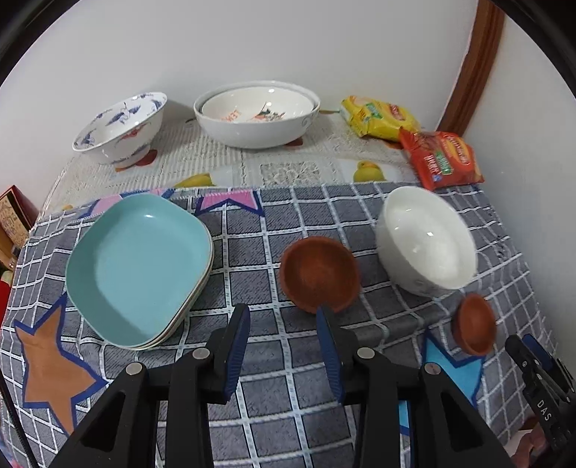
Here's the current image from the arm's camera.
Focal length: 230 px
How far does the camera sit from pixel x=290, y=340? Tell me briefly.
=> The depth of pixel x=290, y=340 is 166 mm.
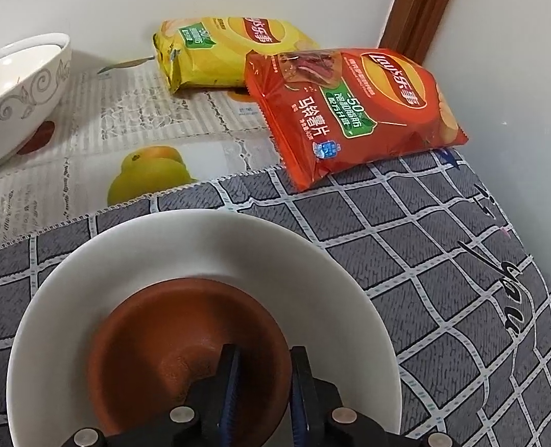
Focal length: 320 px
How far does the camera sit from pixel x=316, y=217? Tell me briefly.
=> The depth of pixel x=316, y=217 is 197 mm.
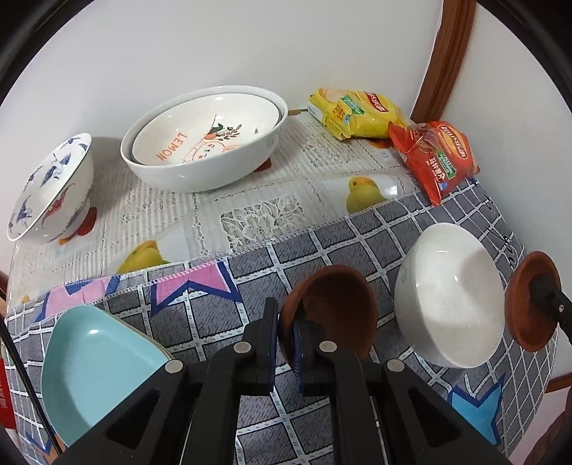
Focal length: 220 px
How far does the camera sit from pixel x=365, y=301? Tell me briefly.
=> The depth of pixel x=365, y=301 is 126 mm.
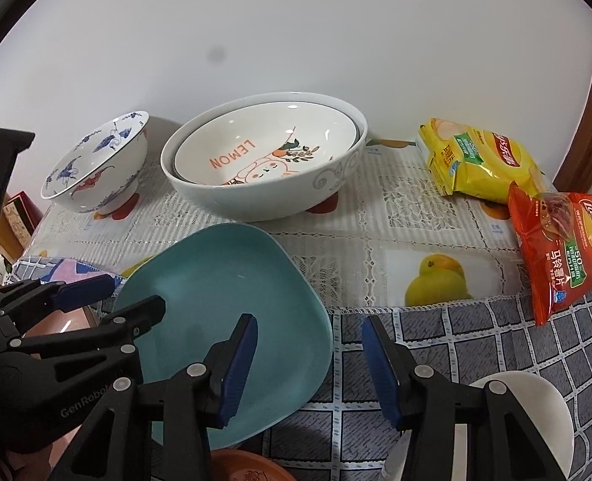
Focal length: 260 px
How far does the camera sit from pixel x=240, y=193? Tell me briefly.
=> The depth of pixel x=240, y=193 is 170 mm.
